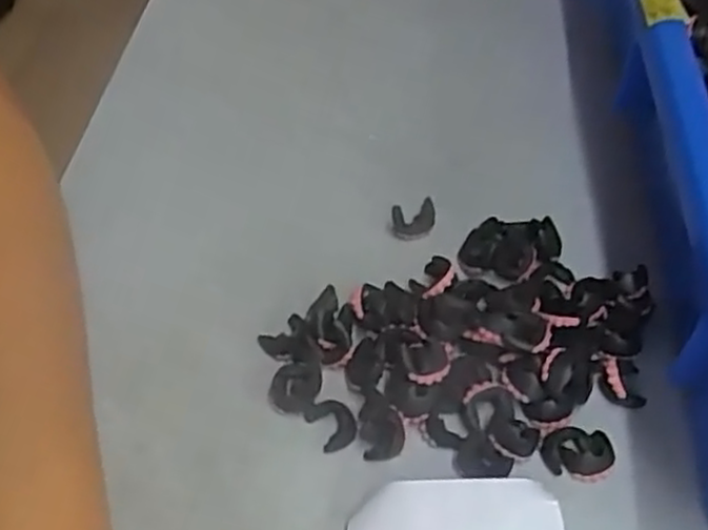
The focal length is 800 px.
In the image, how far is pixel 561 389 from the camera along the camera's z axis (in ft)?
0.77

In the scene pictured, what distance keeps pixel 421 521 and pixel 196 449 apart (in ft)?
0.23

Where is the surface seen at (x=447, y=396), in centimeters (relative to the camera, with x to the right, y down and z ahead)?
(2.8, 4.0, 23.8)

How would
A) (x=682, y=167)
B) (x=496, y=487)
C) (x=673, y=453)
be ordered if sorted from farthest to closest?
(x=682, y=167) > (x=673, y=453) > (x=496, y=487)

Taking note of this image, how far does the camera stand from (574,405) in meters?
0.24

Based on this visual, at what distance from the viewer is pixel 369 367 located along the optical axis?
9.51 inches

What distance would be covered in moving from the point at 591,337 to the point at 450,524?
0.259ft

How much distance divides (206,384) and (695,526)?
0.15m

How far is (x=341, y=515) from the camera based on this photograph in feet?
0.73

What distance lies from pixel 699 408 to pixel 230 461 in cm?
14.0

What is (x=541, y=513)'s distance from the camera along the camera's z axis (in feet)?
0.68

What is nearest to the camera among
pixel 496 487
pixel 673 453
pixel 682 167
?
pixel 496 487

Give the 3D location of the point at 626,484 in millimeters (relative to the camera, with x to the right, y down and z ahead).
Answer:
(80, 65, 230)

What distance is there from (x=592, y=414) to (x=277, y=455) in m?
0.10

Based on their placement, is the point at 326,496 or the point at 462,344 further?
the point at 462,344

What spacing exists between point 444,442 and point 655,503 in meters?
0.06

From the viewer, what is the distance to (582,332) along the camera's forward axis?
0.25 meters

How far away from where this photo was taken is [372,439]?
233 millimetres

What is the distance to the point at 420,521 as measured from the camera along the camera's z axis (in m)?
0.21

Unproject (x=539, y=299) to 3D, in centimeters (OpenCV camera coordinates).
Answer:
(6.0, 1.1, 25.7)

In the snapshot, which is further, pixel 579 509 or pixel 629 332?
pixel 629 332

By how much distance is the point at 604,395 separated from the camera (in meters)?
0.25

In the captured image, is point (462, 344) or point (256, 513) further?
point (462, 344)
